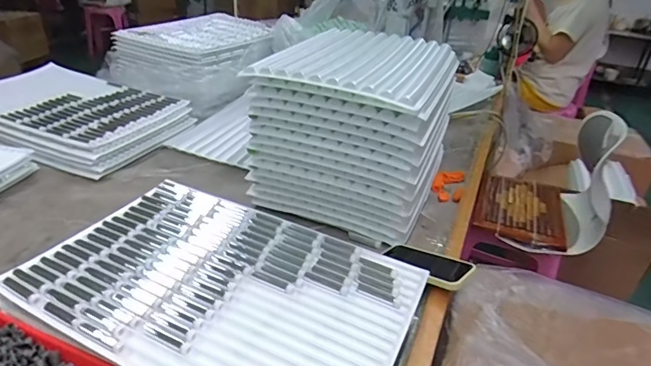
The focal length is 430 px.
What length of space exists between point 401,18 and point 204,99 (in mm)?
578

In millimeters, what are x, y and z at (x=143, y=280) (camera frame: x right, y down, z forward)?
(-244, 131, 580)

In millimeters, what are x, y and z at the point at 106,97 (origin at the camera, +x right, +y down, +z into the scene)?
(-573, -224, 1131)

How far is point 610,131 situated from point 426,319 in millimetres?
952

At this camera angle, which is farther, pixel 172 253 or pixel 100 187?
pixel 100 187

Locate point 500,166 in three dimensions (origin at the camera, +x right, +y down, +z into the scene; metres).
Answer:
(0.690, -0.065, 1.703)

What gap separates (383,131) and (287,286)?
0.28m

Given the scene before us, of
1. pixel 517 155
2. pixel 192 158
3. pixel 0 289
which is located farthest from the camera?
pixel 517 155

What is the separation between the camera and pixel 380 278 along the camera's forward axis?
0.62 meters

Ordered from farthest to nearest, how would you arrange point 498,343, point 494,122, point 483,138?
point 494,122
point 483,138
point 498,343

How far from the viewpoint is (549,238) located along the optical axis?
1.20 metres

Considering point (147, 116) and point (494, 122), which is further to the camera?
point (494, 122)

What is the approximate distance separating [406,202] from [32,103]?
0.94 meters

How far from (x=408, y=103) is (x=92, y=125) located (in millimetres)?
742

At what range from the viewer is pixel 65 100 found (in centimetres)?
108.3

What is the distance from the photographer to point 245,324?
21.06 inches

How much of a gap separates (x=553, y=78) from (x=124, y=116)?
2.15 m

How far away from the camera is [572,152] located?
1.81 meters

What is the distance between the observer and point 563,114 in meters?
2.40

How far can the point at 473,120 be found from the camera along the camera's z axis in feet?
4.46

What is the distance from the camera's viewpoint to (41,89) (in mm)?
1123

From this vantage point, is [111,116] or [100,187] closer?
[100,187]

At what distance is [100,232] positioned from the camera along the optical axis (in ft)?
2.17
